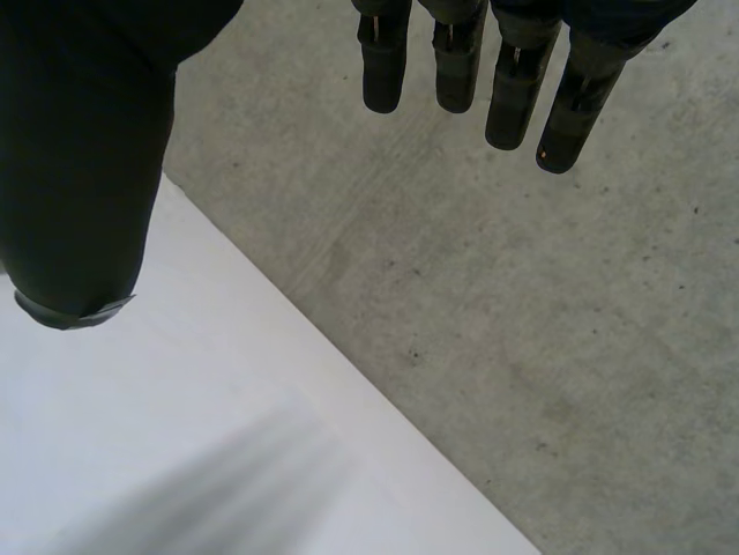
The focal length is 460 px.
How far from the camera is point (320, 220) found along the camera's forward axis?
27.48 inches

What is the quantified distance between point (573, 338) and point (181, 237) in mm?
543

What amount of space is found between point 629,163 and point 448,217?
0.230 meters

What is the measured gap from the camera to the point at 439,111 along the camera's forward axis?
63.3 centimetres

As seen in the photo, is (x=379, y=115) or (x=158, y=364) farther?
(x=379, y=115)

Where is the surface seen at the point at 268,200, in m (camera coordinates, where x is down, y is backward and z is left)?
(-0.117, -0.728, 0.155)

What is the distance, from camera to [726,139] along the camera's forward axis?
52.0 centimetres

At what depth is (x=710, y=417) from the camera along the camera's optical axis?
530 millimetres

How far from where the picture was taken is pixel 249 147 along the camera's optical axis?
0.738 m

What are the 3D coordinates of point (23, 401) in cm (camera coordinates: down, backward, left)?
(8.2, -28.9, 21.9)

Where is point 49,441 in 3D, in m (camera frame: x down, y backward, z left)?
(0.104, -0.280, 0.197)

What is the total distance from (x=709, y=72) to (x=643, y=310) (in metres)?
0.287

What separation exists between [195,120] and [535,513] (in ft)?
2.608

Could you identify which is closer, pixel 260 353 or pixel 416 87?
pixel 260 353

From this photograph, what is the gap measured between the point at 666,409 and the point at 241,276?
1.906 feet

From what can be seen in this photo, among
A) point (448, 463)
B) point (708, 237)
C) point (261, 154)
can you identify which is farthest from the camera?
point (261, 154)

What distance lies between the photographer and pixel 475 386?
2.044 feet

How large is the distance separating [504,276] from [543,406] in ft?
0.580

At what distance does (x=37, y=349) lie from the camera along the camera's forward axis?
32.6 cm

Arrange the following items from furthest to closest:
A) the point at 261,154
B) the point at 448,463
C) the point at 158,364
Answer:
the point at 261,154
the point at 448,463
the point at 158,364

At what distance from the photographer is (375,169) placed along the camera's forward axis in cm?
66.6

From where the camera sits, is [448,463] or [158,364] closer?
[158,364]

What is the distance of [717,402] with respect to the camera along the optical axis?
0.527m
